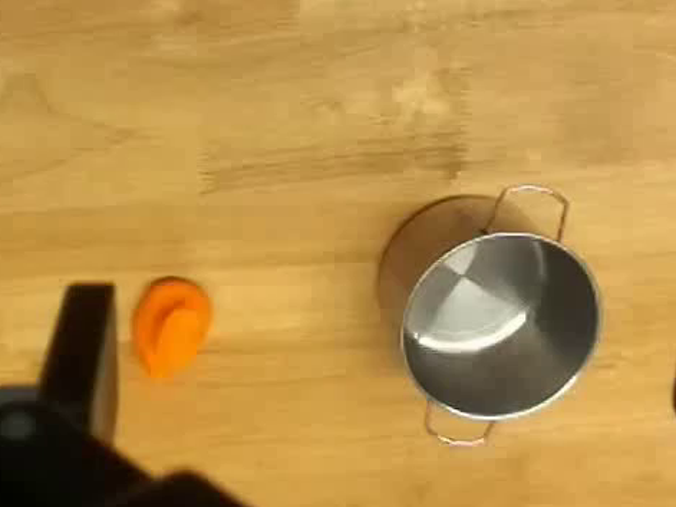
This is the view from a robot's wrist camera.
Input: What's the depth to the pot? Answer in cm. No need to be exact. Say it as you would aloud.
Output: Fifty-eight centimetres.
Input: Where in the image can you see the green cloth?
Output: No green cloth visible.
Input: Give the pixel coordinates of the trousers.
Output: Not in view.
